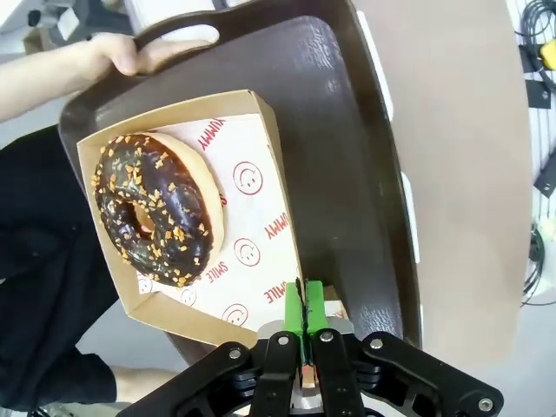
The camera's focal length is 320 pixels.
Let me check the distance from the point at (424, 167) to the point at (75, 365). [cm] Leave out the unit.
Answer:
66.3
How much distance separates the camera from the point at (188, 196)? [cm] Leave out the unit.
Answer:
14.6
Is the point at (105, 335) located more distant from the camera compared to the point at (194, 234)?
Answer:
yes
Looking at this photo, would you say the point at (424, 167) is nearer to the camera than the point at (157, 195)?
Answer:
no
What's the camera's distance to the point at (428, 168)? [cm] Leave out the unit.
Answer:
44.9
